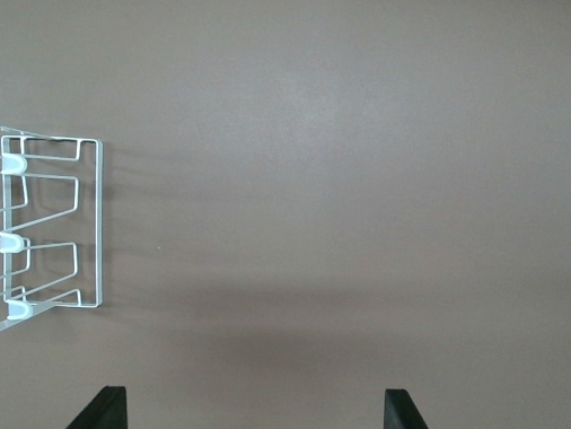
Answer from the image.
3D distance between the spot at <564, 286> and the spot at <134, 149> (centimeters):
60.2
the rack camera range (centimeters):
43.8
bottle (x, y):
No bottle visible
